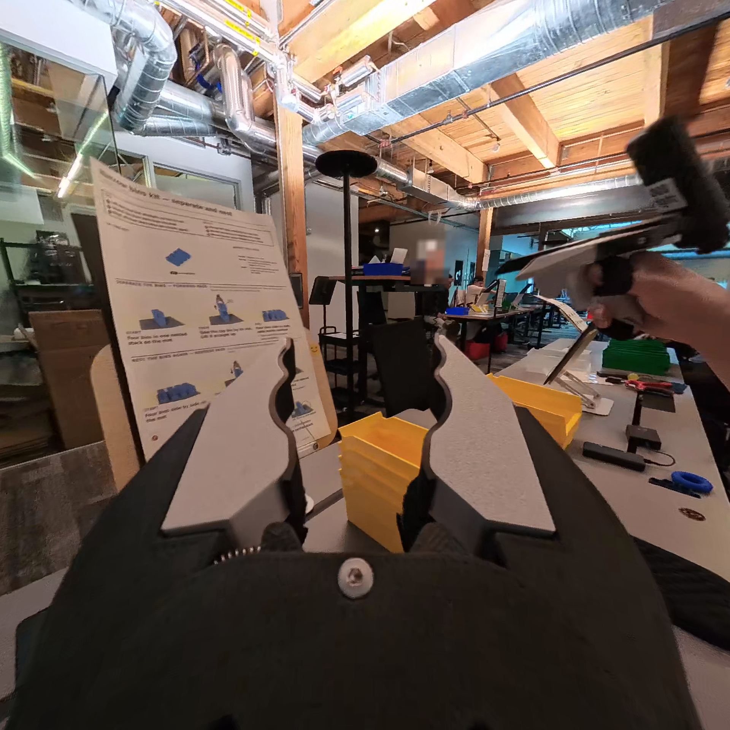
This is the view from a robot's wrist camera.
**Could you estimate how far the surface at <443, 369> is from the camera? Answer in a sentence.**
The camera is 0.108 m from the surface at <443, 369>.

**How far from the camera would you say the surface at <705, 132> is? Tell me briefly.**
Close to 4.165 m.

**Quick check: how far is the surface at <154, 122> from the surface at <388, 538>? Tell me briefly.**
About 3.796 m, straight-line.

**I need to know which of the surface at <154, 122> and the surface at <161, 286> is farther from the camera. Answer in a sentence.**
That's the surface at <154, 122>.

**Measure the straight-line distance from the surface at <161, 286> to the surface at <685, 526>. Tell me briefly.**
Somewhere around 0.959 m.

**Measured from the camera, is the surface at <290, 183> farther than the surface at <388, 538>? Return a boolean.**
true

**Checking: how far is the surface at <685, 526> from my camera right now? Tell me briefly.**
Approximately 0.554 m.

